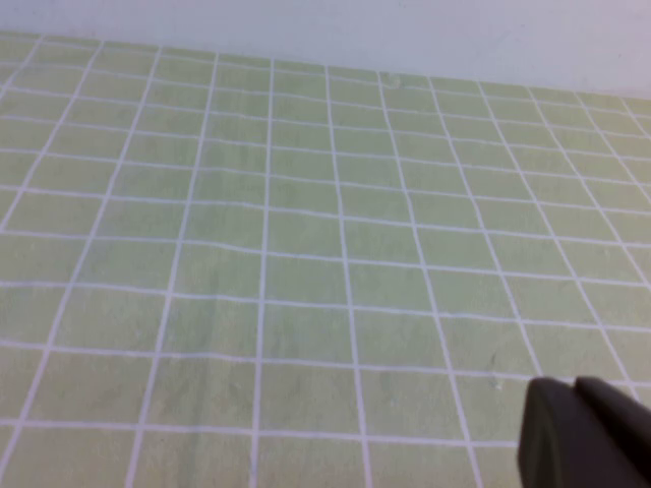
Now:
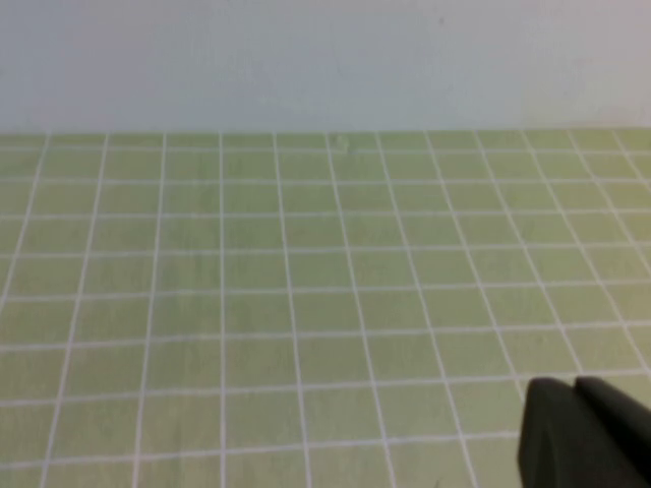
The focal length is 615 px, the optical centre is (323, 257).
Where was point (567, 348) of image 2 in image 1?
[631, 262]
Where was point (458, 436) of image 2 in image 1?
[515, 320]
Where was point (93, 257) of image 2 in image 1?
[137, 134]
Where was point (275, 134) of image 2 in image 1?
[326, 66]
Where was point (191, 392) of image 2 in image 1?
[231, 249]
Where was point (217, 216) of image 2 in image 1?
[265, 120]
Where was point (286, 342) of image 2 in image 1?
[332, 222]
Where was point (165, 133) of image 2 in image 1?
[217, 53]
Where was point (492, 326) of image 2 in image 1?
[550, 236]
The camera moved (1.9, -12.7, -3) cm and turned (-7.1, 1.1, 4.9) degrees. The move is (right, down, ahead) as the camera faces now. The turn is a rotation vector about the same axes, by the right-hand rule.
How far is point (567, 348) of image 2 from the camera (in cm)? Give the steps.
In image 1: (631, 262)
Lens distortion: small
Without the rotation = (631, 262) rotated by (7.1, -1.1, -4.9) degrees = (615, 160)
Disparity in y = 160 - 348 = -188 px
Pixels from centre = 160 - 257 = -97 px
Depth = (focal length * move down - pixels from centre * move ahead) / disparity = (615 * (-12.7) - (-97) * (-3)) / (-188) = (-7810.5 - 291) / (-188) = -8101.5 / (-188) = 43.1 cm
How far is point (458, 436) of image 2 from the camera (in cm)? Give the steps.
In image 1: (515, 320)
Lens distortion: small
Without the rotation = (515, 320) rotated by (7.1, -1.1, -4.9) degrees = (503, 228)
Disparity in y = 228 - 436 = -208 px
Pixels from centre = 228 - 257 = -29 px
Depth = (focal length * move down - pixels from centre * move ahead) / disparity = (615 * (-12.7) - (-29) * (-3)) / (-208) = (-7810.5 - 87) / (-208) = -7897.5 / (-208) = 38.0 cm
